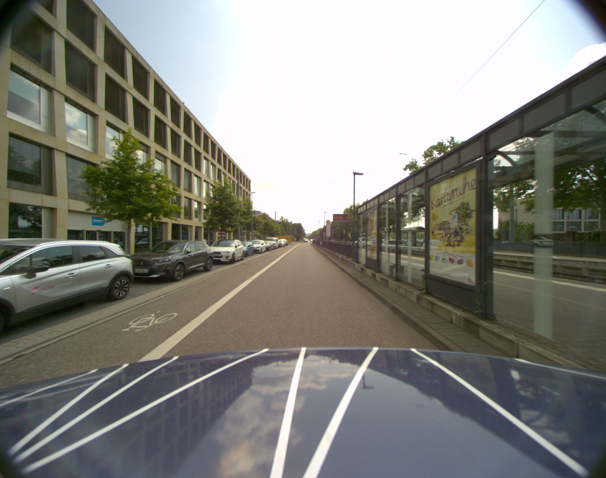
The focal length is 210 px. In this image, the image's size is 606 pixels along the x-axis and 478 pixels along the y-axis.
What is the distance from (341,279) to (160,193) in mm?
12360

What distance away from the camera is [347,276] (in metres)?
8.89

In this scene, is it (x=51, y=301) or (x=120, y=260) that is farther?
(x=120, y=260)

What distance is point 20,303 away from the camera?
11.8 feet

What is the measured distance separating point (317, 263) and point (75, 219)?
16906mm

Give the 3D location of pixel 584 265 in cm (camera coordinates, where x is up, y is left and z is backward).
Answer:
(-112, -1315, -999)

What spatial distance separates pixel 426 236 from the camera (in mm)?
4122

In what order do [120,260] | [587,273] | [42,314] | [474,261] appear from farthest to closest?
[587,273] → [120,260] → [42,314] → [474,261]

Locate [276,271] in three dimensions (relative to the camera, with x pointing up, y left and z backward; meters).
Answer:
(-1.59, 1.47, -11.30)

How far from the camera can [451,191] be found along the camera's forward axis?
137 inches

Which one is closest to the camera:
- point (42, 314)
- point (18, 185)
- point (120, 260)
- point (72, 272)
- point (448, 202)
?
point (448, 202)

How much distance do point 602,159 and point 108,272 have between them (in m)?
9.61

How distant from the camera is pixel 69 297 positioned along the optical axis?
439 cm

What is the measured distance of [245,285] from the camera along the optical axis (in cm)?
804

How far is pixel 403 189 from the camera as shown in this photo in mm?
5163

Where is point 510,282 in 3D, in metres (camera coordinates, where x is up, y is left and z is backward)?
(-1.15, -5.69, -5.88)

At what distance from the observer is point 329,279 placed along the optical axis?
28.4ft

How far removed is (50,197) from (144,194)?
710 centimetres

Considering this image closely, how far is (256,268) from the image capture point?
1275 cm

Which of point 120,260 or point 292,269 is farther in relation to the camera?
point 292,269

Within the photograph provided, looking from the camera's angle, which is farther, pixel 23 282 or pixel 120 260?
pixel 120 260

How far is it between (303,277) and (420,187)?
6067mm

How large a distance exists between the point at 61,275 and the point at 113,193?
10.2 metres
